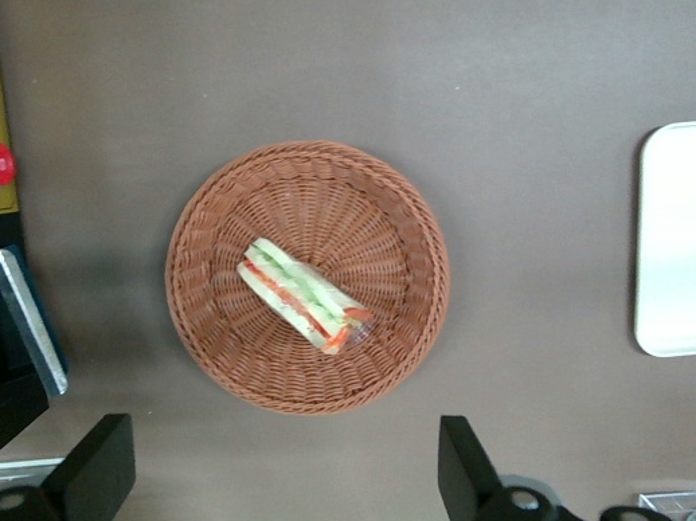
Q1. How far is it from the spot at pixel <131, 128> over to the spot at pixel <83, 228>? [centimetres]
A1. They're about 12.6 cm apart.

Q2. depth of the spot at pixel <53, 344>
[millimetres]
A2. Approximately 528 mm.

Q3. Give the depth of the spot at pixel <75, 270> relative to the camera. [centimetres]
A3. Close to 58.3 cm.

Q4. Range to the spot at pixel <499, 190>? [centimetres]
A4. Its depth is about 58.0 cm.

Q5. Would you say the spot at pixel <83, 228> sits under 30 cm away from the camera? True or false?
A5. False

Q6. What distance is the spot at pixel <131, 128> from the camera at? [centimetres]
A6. Estimated at 55.2 cm.

